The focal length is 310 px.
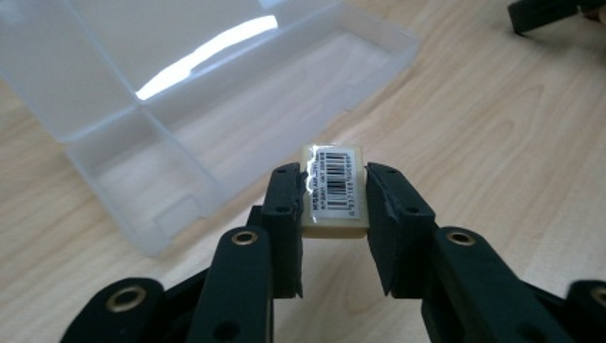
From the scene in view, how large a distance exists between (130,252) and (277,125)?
0.103m

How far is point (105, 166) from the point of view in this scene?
170mm

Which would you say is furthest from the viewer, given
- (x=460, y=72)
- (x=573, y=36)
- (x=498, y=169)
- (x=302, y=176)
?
(x=573, y=36)

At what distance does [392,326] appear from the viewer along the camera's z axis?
0.125 meters

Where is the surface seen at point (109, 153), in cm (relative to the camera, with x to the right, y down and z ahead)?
(-10.8, -1.0, 17.2)

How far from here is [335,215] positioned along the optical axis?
0.316 feet

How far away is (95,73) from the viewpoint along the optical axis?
0.161 m

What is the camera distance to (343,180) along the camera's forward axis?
106 mm

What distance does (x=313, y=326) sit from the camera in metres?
0.125

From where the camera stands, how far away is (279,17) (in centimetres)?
22.2

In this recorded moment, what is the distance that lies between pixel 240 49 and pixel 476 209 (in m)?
0.171

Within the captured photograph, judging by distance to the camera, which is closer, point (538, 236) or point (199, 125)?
point (538, 236)

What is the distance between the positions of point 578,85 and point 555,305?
8.95 inches

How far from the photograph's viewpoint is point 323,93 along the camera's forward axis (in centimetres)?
20.6

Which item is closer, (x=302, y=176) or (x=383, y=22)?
(x=302, y=176)

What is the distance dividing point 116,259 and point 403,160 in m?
0.153

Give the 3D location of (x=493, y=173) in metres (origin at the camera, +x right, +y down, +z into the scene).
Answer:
(0.105, 0.001, 0.170)

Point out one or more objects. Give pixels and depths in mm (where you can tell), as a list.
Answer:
- clear plastic box (177,136)
- barcode label (336,190): 102 mm
